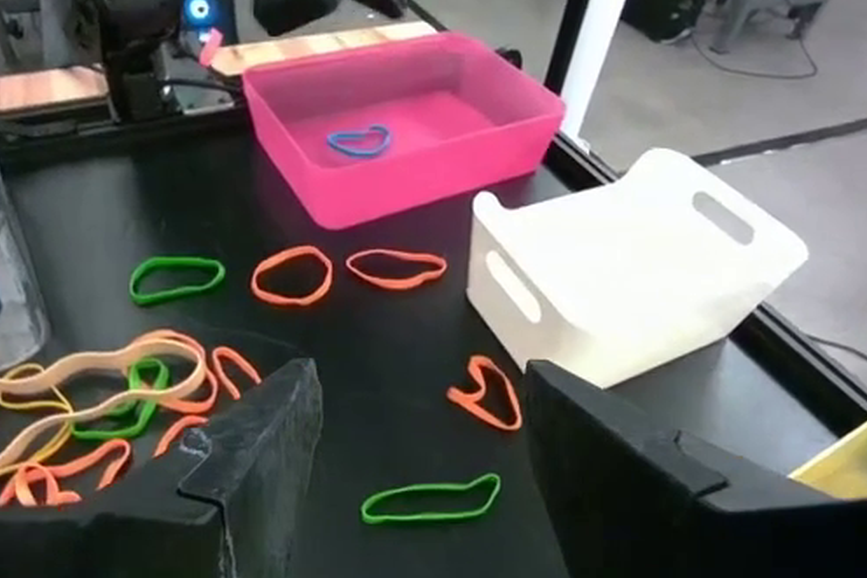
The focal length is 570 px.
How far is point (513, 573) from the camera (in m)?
0.297
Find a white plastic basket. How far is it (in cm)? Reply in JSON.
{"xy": [628, 269], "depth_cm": 45.2}
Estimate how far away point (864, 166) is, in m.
2.168
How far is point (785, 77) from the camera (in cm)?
265.1
